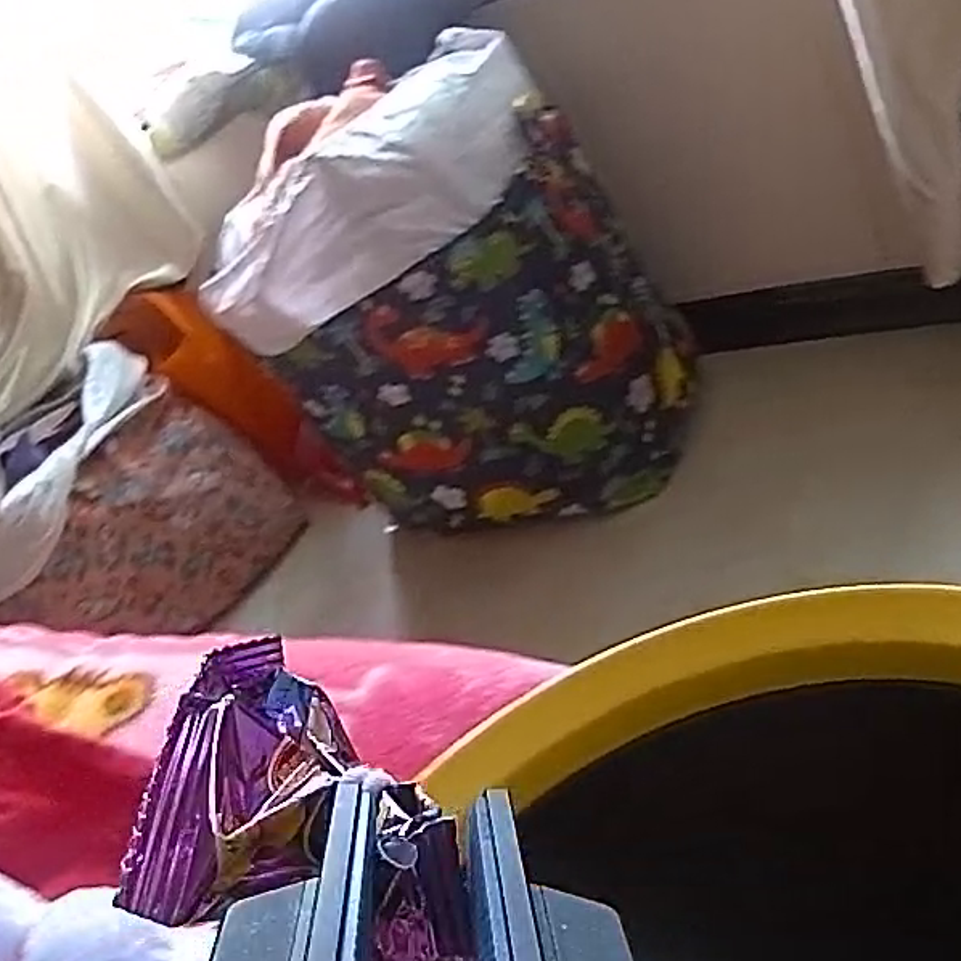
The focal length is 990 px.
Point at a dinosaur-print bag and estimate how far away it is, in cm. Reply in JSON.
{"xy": [521, 373], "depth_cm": 118.0}
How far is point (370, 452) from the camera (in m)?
1.349
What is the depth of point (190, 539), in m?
1.527
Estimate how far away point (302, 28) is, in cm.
138.7
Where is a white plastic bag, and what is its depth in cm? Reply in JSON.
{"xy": [378, 192], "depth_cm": 106.6}
